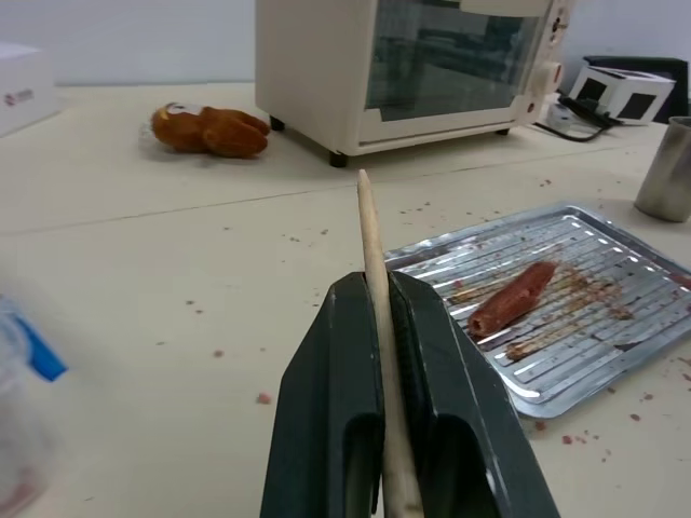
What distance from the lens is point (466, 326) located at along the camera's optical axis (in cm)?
24.0

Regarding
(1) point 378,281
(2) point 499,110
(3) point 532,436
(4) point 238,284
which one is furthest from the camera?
(2) point 499,110

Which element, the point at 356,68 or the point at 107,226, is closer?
the point at 107,226

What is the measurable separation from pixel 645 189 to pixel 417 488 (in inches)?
19.16

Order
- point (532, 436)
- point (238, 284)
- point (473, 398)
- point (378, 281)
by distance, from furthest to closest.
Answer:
point (238, 284)
point (532, 436)
point (378, 281)
point (473, 398)

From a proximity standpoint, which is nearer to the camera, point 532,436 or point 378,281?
point 378,281

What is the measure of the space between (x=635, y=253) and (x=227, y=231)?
1.049 ft

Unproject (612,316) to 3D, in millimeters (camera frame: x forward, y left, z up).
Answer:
(267, -169, -36)

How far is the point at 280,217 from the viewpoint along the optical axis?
0.32m

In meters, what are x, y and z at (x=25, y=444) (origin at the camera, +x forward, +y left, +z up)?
(0.153, 0.116, -0.067)

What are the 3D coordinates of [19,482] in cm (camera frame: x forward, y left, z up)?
(14.3, 11.0, -7.6)

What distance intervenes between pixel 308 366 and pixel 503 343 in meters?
0.19

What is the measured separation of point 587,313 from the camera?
0.27m

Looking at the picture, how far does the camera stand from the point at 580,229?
1.197ft

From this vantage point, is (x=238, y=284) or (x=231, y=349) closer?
(x=231, y=349)

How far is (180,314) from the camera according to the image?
0.733 ft

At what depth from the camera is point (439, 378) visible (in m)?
0.06

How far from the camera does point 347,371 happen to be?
2.50 inches

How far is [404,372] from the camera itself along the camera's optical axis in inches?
2.77

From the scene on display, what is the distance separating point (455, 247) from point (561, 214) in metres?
0.14

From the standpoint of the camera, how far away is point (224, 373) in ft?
0.63

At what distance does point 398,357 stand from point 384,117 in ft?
1.29

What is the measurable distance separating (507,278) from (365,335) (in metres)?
0.24
